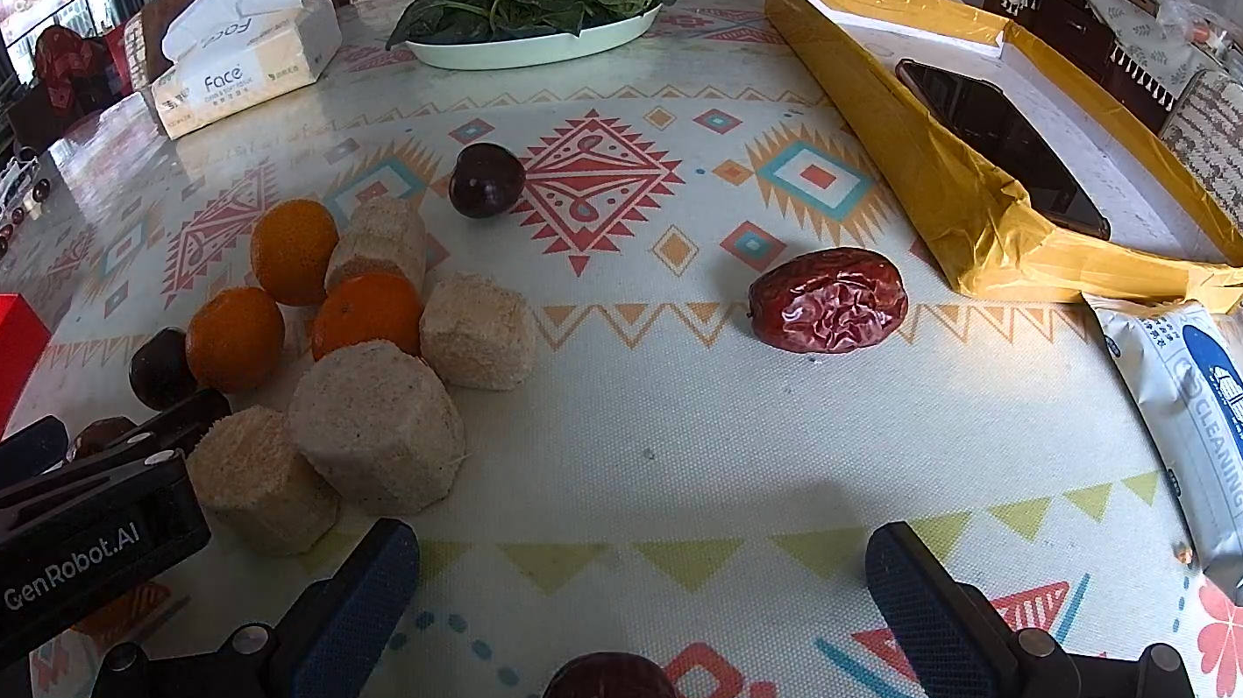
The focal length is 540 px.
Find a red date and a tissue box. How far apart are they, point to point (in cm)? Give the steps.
Red date: pixel (836, 300), depth: about 13.0 cm
Tissue box: pixel (252, 59), depth: about 25.0 cm
Difference across the image: about 37.1 cm
Depth difference = 25.0 - 13.0 = 12.0 cm
Total distance = sqrt(difference across the image^2 + depth difference^2) = sqrt(37.1^2 + 12.0^2) = 39.0 cm
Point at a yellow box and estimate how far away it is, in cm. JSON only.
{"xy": [992, 245], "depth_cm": 13.8}
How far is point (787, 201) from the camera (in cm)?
19.0
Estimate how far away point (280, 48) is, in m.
0.253
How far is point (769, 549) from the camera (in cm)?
11.5
